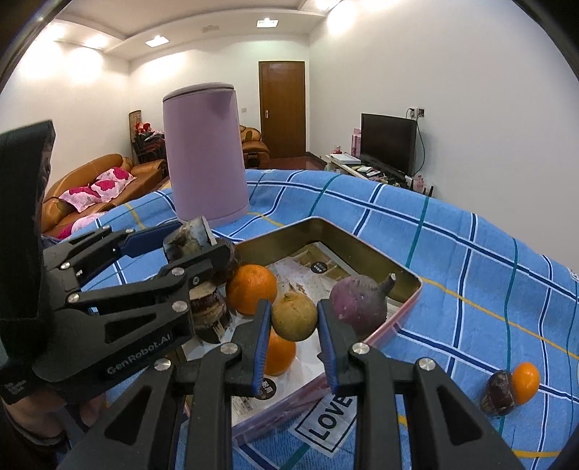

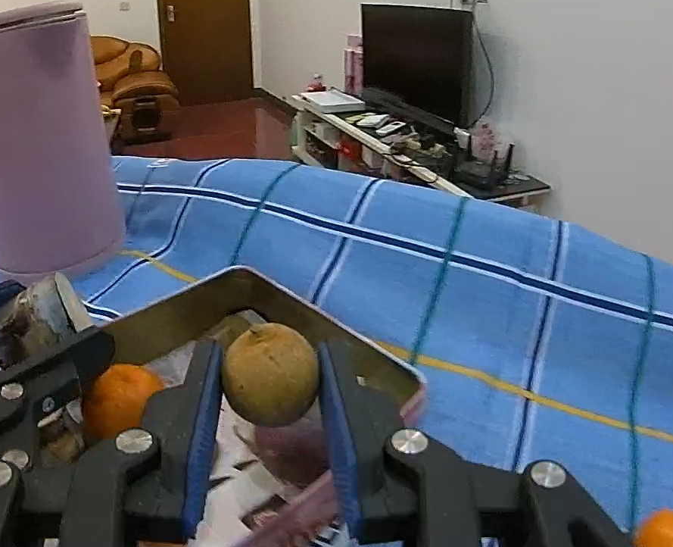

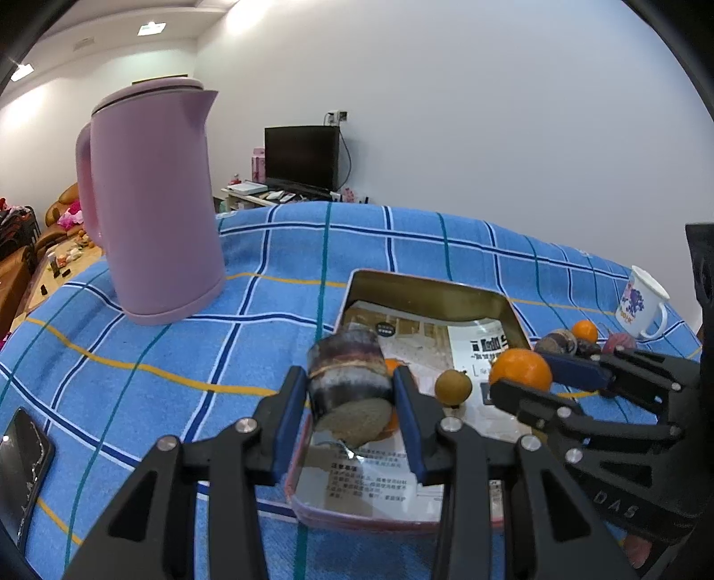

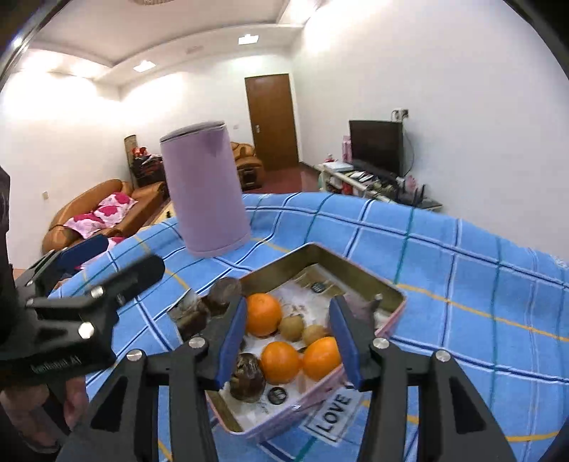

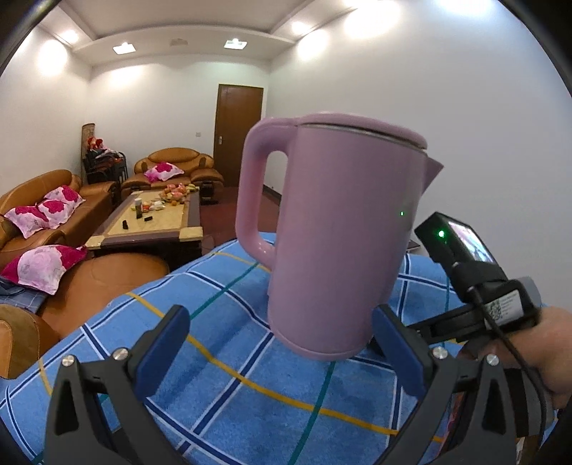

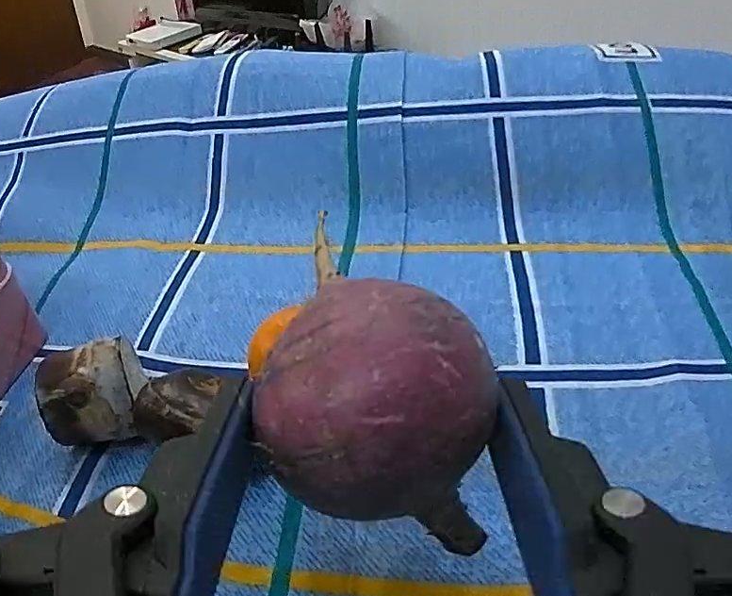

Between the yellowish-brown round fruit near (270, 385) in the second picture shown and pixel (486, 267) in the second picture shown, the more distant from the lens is pixel (486, 267) in the second picture shown.
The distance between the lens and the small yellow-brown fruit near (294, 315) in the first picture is 4 inches.
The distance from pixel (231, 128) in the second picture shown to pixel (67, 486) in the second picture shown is 143 inches.
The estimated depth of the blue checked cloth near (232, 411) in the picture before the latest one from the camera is 6 inches.
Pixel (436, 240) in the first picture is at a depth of 10 inches.
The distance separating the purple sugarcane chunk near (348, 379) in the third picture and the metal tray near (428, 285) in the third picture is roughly 6 inches.
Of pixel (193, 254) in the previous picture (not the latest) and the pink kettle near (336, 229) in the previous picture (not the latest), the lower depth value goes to the pink kettle near (336, 229) in the previous picture (not the latest).
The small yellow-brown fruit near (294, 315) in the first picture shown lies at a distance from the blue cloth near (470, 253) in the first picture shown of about 10 inches.
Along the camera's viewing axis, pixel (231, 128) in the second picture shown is 135 inches out.
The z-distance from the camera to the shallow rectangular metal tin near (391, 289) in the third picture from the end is 8 inches.
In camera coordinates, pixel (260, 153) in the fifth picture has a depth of 8 inches.
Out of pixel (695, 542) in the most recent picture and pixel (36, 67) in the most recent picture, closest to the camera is pixel (695, 542) in the most recent picture.
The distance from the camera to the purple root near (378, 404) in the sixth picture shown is 4 inches.
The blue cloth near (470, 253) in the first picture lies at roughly 9 inches from the camera.
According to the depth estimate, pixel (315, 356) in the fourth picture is 6 inches from the camera.
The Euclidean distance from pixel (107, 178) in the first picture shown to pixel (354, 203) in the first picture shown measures 113 inches.
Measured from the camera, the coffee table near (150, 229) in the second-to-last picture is 46 inches away.
